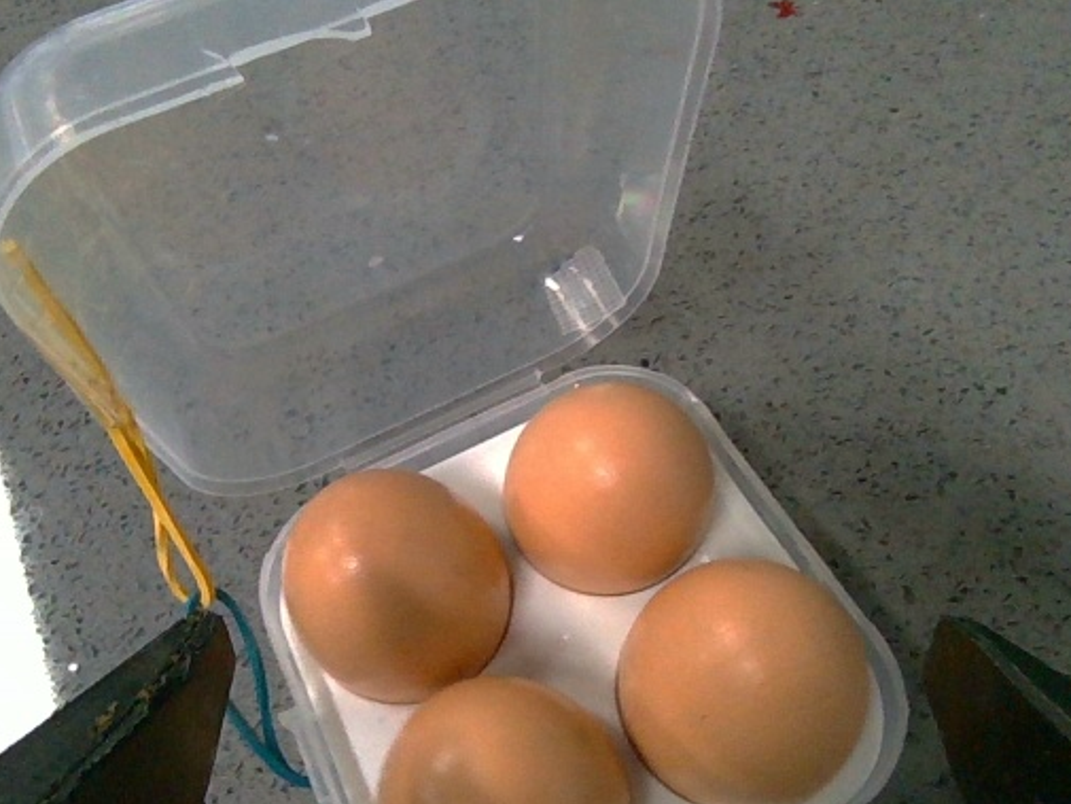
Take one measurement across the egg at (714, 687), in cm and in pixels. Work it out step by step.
Real size ≈ 4.0 cm
Edge pixels: (618, 687), (870, 687)
Size in the image = 870 − 618 = 252 px
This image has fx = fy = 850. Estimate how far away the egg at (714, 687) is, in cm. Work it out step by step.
Depth = focal length × real size ÷ size in the image = 850 × 4.0 ÷ 252 = 13.5 cm
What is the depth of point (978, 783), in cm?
9.0
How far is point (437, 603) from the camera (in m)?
0.147
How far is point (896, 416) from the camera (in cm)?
22.2
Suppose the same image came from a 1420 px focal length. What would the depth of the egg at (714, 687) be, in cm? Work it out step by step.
Depth = focal length × real size ÷ size in the image = 1420 × 4.0 ÷ 252 = 22.5 cm
